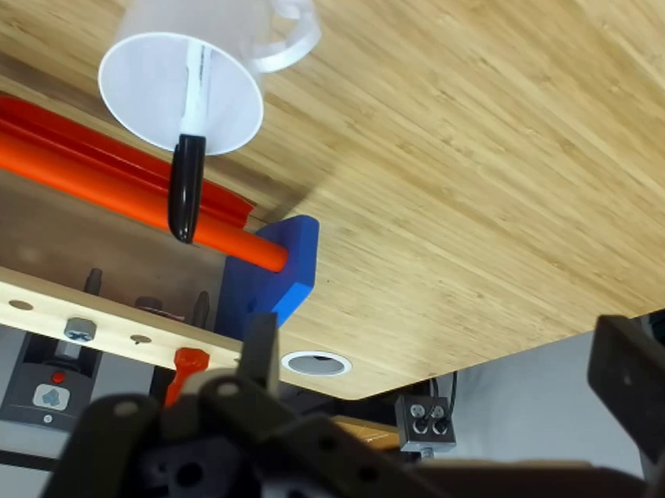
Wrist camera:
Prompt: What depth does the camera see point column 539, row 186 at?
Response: 42.6 cm

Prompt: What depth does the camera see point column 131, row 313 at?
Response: 38.0 cm

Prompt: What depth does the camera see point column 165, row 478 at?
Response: 11.1 cm

